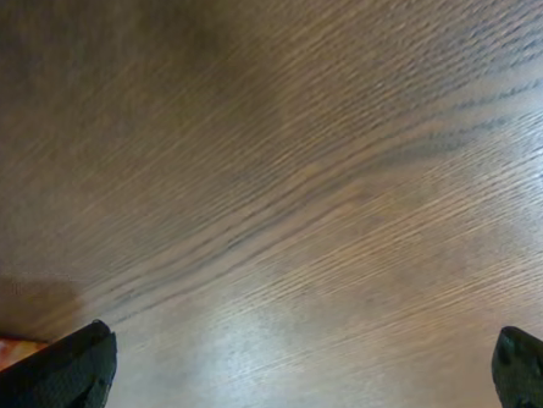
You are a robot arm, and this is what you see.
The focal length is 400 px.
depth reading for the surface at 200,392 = 10.8 inches
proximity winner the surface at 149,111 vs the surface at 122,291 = the surface at 149,111
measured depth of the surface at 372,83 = 6.0 inches
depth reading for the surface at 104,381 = 3.7 inches
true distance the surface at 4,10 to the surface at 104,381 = 6.2 inches
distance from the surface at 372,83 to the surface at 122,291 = 7.1 inches
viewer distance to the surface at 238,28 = 6.0 inches
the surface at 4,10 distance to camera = 6.6 inches
